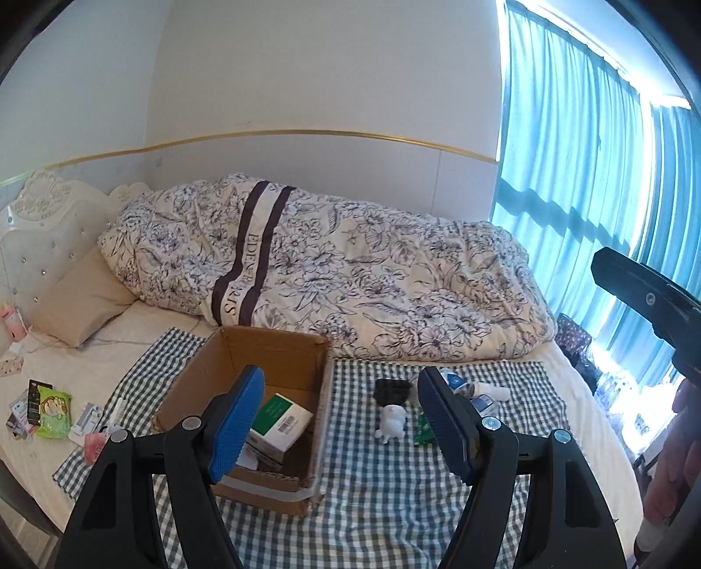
**Question:** Kindly provide the distance between the checked cloth at (386, 490) and the green-and-white carton at (281, 416). I need it in cm. Reply in plain English.
**Answer:** Around 21.4 centimetres.

**Question:** How far off is the checked cloth at (386, 490) from whoever took this picture in cm? Reply in plain English.
**Answer:** 35.5 centimetres or so.

**Question:** How far is the open cardboard box at (285, 350) from where the picture was taken in cm? Reply in plain English.
**Answer:** The open cardboard box at (285, 350) sits about 49.7 centimetres away.

